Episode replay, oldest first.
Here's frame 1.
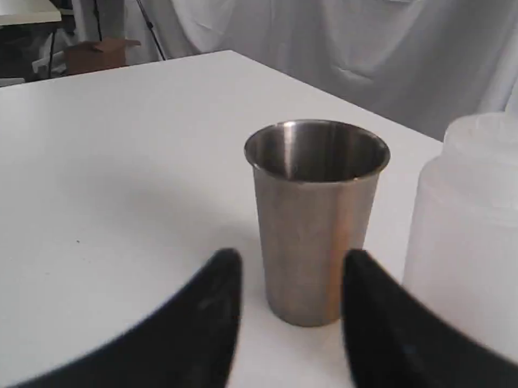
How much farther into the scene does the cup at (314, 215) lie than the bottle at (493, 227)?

7.7 cm

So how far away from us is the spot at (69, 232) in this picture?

41.4 cm

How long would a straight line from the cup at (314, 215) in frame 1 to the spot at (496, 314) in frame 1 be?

10.4 cm

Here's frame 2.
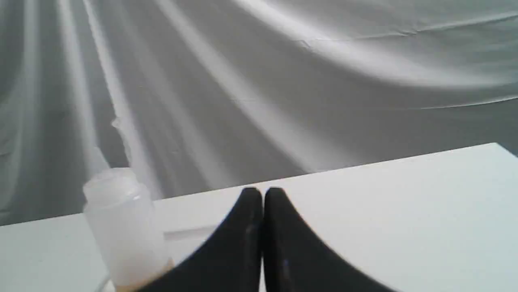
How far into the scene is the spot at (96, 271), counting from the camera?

52.4 cm

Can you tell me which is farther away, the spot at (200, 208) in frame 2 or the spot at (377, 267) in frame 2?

The spot at (200, 208) in frame 2

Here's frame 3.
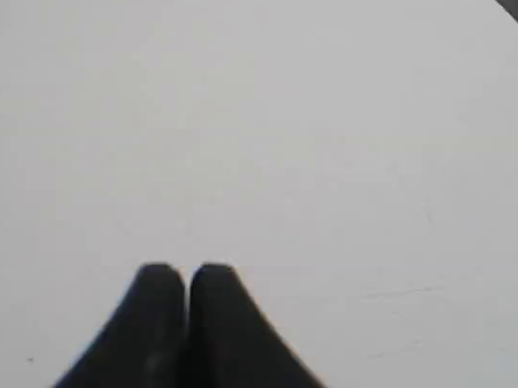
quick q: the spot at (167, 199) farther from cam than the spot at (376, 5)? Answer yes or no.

No

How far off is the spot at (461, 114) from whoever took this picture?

50.0 cm

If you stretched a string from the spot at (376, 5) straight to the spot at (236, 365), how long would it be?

55.0 cm

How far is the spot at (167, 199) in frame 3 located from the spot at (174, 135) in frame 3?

5.5 cm

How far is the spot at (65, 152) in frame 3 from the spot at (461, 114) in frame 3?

22.7 cm

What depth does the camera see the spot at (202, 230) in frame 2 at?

58.2 cm

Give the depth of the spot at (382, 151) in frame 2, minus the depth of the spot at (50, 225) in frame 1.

38.7 cm

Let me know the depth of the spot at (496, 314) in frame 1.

21.4 cm

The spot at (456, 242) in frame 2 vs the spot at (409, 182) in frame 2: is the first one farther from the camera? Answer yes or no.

No

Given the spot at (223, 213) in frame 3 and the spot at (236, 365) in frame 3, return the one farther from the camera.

The spot at (223, 213) in frame 3

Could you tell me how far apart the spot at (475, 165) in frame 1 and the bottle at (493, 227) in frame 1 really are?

2.6 cm

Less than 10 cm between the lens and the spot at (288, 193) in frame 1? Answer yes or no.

No

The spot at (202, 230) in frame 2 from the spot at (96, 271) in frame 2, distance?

15.9 cm

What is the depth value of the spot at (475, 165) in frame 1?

19.5 cm

